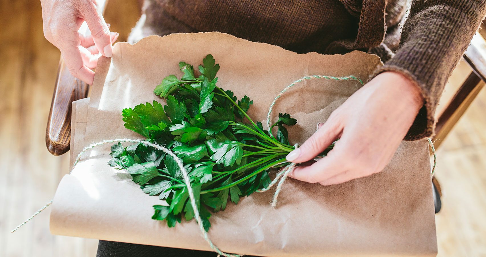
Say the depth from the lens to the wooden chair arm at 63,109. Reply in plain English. Somewhere near 22.2 in.
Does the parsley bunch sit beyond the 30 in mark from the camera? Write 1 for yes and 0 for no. 0
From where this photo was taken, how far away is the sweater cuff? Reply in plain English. Roughly 18.4 in.
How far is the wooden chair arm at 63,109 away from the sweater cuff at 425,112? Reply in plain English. Around 18.8 in, point to point.
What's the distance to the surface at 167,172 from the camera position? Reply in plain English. Close to 19.4 in.
